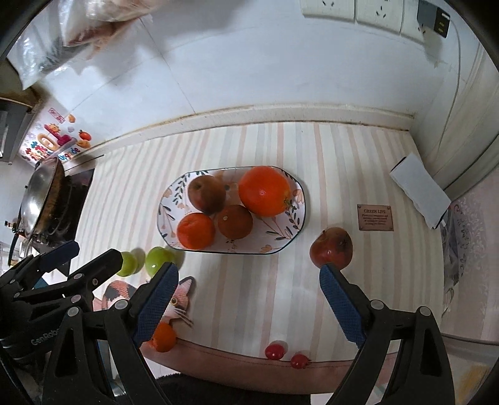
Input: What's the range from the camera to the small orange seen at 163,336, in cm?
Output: 25.6 cm
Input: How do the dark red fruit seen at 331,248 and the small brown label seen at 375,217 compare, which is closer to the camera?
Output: The dark red fruit
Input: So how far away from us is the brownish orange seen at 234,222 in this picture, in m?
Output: 0.288 m
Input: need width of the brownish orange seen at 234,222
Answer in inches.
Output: 2.2 in
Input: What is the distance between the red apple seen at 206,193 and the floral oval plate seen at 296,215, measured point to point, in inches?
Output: 5.9 in
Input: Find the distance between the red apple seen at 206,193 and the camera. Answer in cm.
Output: 30.8 cm
